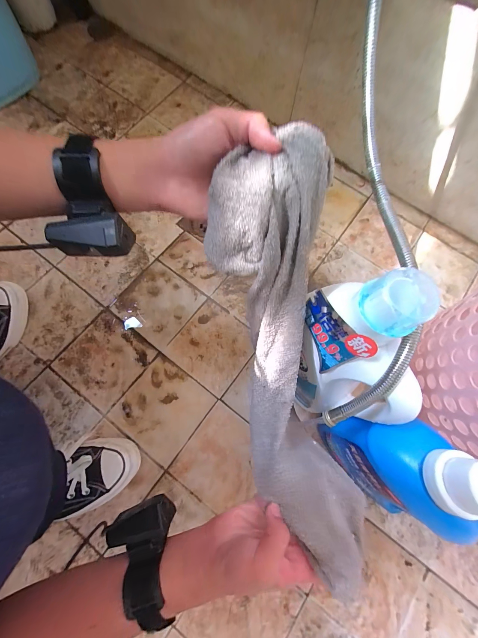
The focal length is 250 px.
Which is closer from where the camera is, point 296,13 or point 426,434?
point 426,434

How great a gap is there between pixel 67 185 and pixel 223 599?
60.3cm

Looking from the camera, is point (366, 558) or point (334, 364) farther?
point (366, 558)

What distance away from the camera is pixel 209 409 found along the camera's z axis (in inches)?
19.06

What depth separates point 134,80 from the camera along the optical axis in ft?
2.247

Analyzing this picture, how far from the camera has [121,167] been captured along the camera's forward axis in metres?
0.209

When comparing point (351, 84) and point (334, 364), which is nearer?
point (334, 364)

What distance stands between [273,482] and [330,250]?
502 mm

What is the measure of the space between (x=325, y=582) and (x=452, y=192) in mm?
704

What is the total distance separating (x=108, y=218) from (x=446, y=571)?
28.06 inches

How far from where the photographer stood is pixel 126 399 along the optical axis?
47.9 centimetres

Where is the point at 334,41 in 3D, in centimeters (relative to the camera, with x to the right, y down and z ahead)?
(17.7, -51.2, 47.0)

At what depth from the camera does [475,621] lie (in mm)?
407

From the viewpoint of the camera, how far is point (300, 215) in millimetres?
212

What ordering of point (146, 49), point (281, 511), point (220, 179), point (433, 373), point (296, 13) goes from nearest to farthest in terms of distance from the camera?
point (220, 179) < point (281, 511) < point (433, 373) < point (296, 13) < point (146, 49)

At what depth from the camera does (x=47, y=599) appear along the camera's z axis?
0.826 feet

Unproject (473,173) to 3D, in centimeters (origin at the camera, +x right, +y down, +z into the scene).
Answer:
(45.8, -28.3, 49.6)

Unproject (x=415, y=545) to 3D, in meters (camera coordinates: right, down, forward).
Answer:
(0.300, 0.384, 0.433)

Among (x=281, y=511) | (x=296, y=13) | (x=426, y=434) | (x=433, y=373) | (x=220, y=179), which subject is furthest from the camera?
(x=296, y=13)

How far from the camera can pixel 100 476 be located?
1.310ft

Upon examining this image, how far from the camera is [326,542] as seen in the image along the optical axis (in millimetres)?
230

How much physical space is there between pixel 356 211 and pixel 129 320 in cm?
58.0

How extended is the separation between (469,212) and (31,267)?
944 mm
